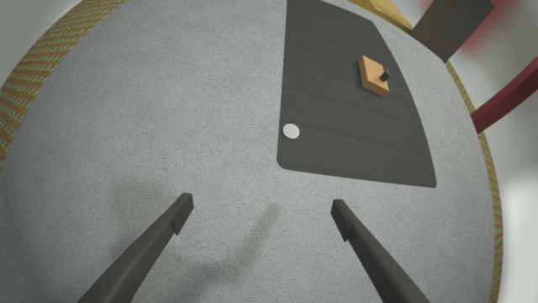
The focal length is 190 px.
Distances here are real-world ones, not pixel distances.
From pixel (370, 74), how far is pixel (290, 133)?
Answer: Around 20 cm
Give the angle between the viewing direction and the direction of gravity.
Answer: Around 27 deg
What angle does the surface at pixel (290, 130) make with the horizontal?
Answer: Around 0 deg
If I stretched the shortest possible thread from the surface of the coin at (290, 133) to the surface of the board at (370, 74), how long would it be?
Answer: Around 17 cm
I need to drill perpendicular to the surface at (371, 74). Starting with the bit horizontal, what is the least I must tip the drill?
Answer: Around 90 deg
